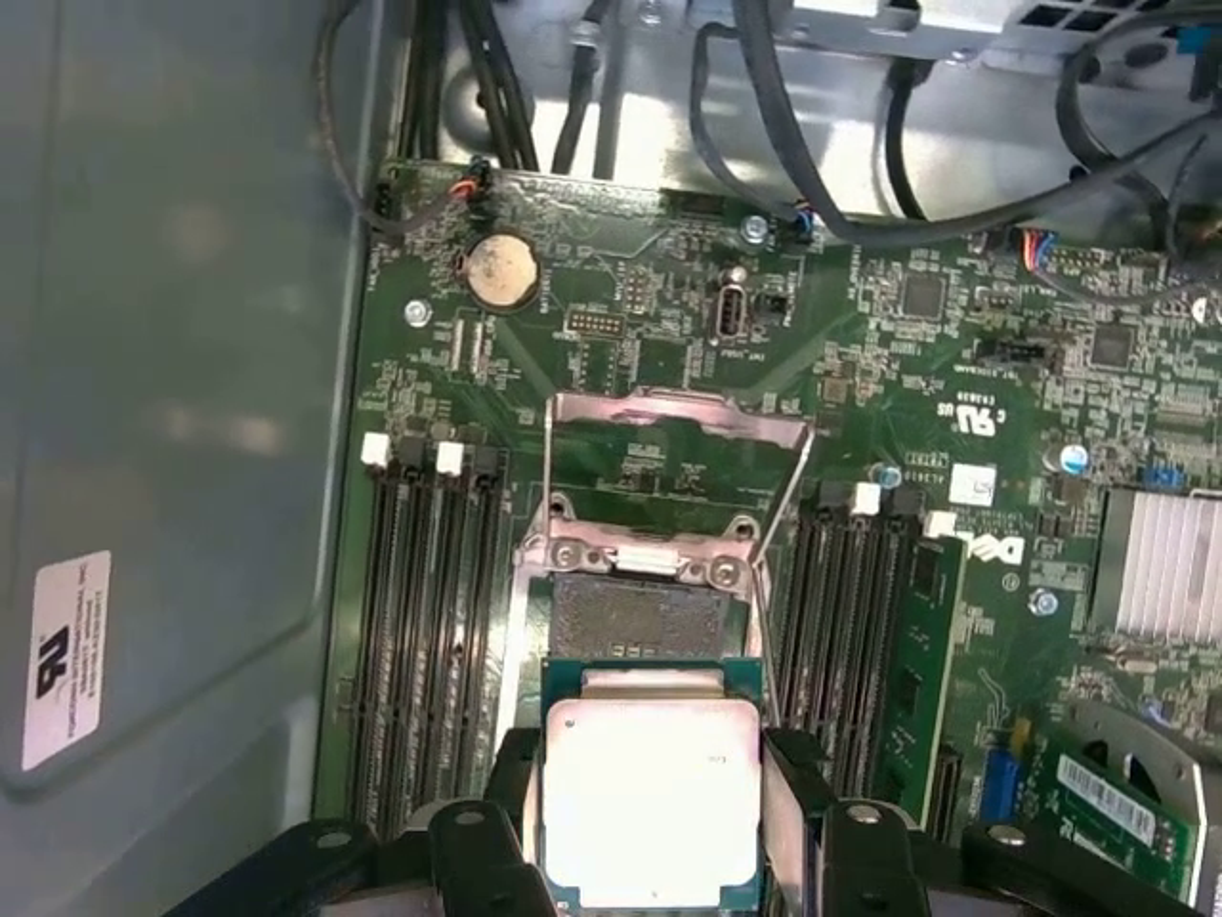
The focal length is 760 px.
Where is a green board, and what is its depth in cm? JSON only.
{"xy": [871, 344], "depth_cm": 22.3}
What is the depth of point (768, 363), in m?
0.224
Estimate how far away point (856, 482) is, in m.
0.225
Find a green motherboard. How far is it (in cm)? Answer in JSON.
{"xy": [990, 402], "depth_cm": 22.4}
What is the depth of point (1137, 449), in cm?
22.5
